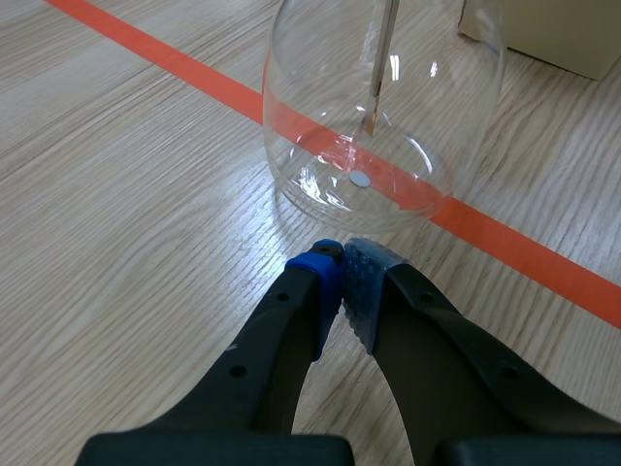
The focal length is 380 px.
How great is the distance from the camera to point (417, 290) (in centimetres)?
11.6

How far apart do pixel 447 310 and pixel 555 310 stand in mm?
82

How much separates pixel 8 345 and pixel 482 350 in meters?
0.171

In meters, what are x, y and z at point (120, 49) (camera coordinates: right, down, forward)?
(-0.130, -0.129, 0.254)

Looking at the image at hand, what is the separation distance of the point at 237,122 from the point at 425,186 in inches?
4.31

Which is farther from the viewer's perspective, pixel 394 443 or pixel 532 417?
pixel 394 443

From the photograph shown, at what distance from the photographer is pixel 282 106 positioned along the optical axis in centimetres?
22.2

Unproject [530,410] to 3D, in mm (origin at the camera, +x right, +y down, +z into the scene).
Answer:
(41, 32, 72)

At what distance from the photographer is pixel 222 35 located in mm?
262

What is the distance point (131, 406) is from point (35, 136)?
165 mm

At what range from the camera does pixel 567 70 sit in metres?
0.246

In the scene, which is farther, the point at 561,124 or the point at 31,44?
the point at 31,44

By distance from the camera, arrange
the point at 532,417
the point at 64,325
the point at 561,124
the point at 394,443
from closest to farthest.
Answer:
the point at 532,417 < the point at 394,443 < the point at 64,325 < the point at 561,124

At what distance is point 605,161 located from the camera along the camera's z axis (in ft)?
0.666

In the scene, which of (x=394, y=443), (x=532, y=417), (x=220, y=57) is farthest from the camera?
(x=220, y=57)

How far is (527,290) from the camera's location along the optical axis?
0.162 meters

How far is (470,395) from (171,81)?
236 millimetres

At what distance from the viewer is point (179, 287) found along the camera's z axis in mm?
162

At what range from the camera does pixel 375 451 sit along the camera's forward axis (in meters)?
0.130

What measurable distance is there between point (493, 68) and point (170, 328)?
24.5 cm

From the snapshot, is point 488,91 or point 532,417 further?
point 488,91

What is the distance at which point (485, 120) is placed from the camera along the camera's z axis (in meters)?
0.219

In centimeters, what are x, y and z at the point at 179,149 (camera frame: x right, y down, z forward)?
(-7.2, -4.9, 20.4)
